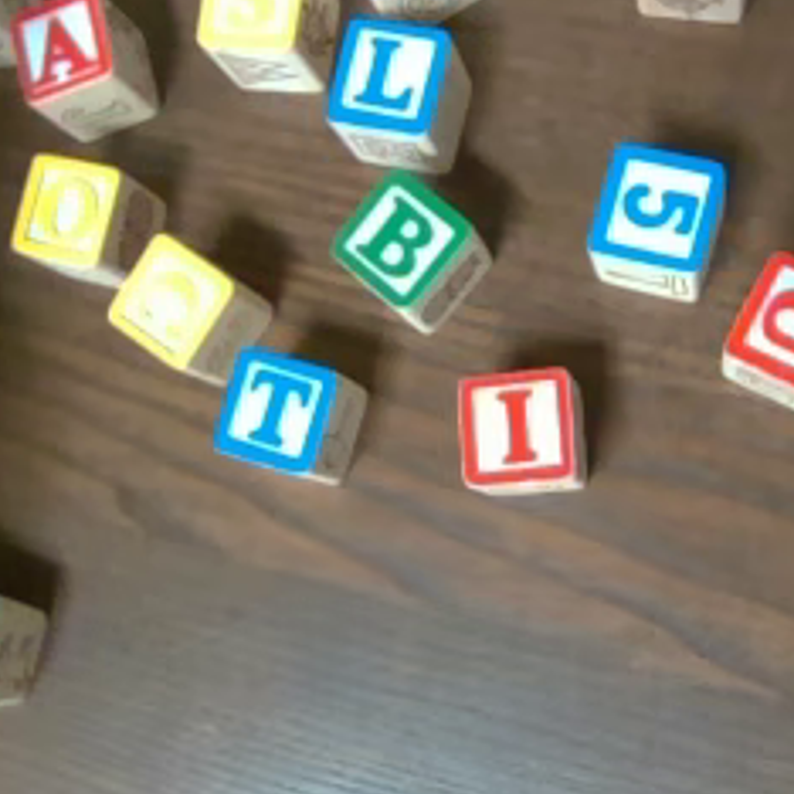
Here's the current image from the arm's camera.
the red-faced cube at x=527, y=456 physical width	3.1 centimeters
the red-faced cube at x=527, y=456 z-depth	28.9 centimeters
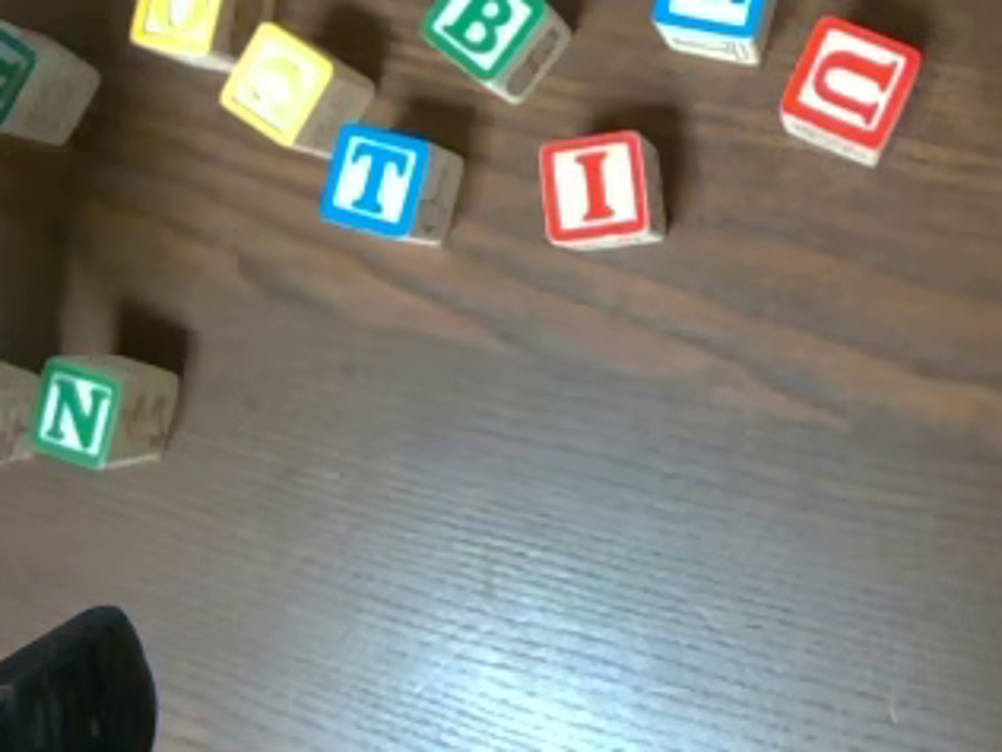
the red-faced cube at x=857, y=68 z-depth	28.0 centimeters
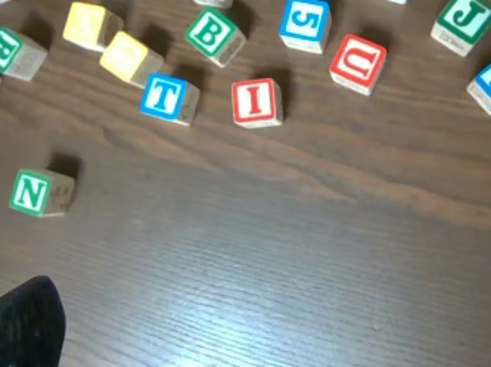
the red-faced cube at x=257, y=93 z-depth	33.4 centimeters
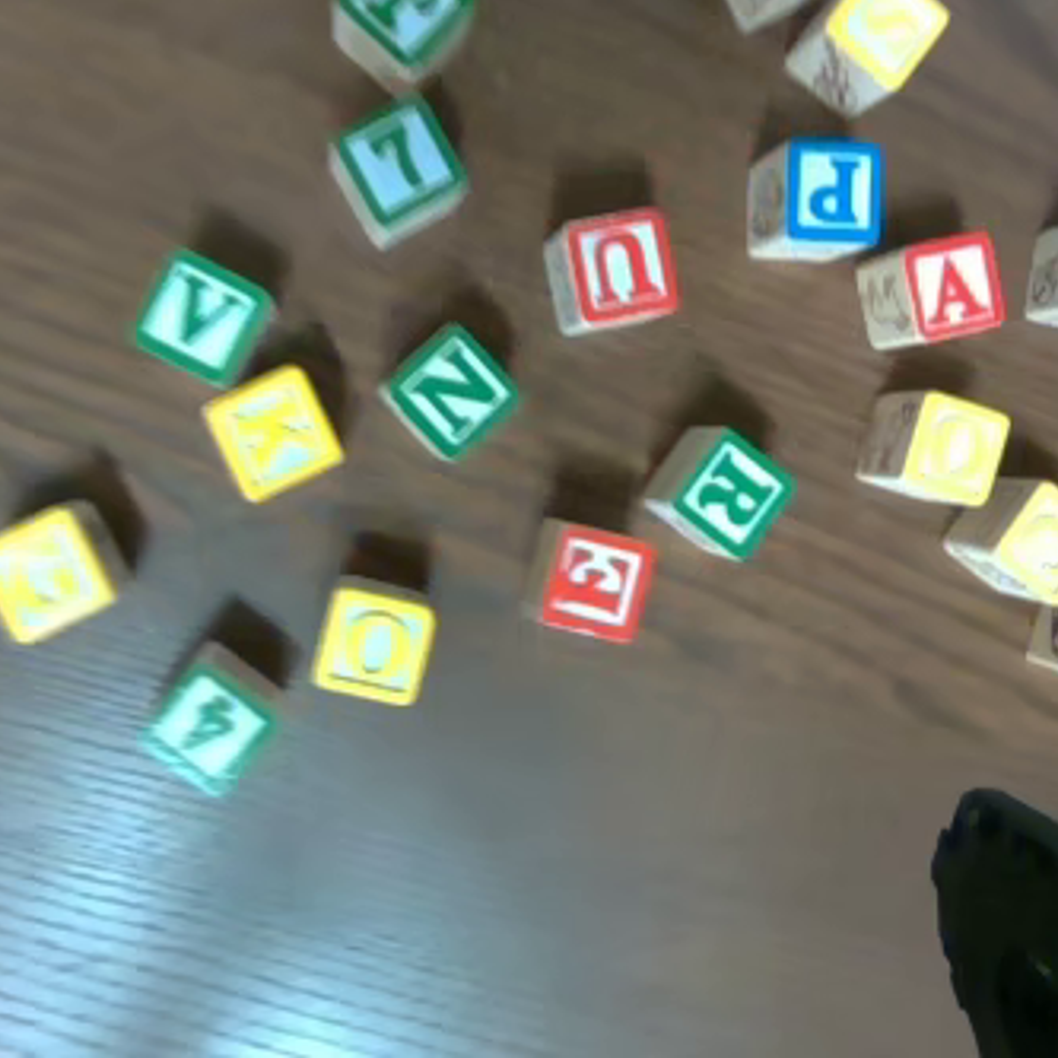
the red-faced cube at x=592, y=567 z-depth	30.6 centimeters
